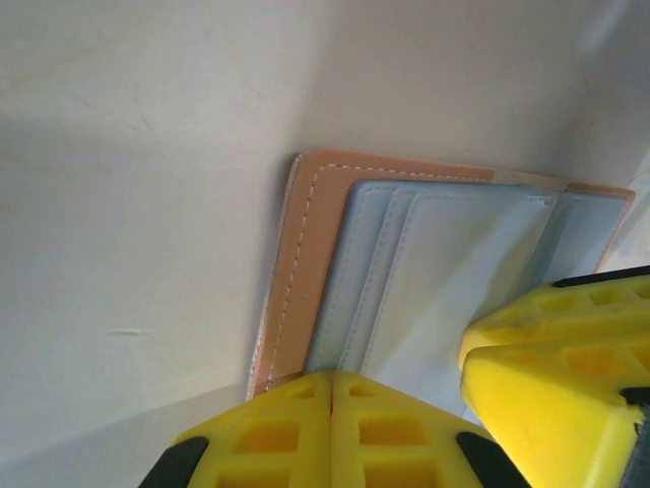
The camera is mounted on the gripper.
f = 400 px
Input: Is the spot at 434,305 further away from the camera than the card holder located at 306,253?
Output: yes
